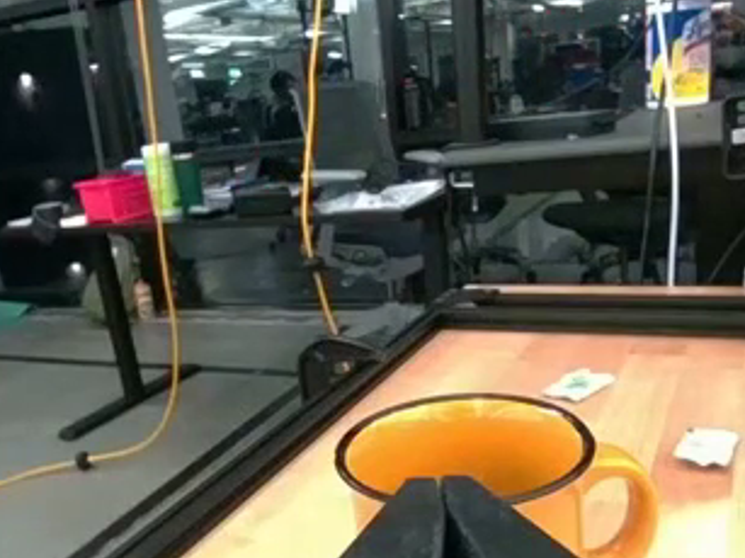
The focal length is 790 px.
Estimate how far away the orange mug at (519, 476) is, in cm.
36.8
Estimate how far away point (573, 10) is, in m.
1.342
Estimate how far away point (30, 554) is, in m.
2.235
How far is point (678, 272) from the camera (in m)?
1.087
